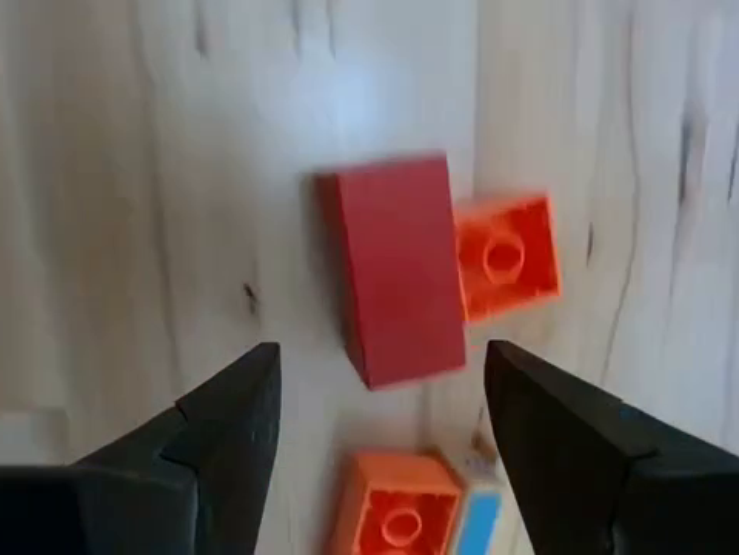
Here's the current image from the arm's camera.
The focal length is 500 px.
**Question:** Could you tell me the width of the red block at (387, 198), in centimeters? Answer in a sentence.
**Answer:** To fit around the red block at (387, 198), the fingers should spread 3 centimeters.

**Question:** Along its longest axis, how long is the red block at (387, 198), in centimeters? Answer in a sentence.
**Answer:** The actual length of the red block at (387, 198) is close to 6 centimeters.

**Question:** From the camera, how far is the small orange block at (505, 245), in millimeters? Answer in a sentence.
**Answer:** From the viewpoint of this photo, the small orange block at (505, 245) is 144 millimeters away.

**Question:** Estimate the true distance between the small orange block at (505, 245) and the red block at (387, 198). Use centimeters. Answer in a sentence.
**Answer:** distance from the small orange block at (505, 245) to the red block at (387, 198) is roughly 4 centimeters

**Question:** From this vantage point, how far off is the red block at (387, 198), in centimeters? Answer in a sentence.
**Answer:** Seen from the camera, the red block at (387, 198) lies at a depth of 12 centimeters.

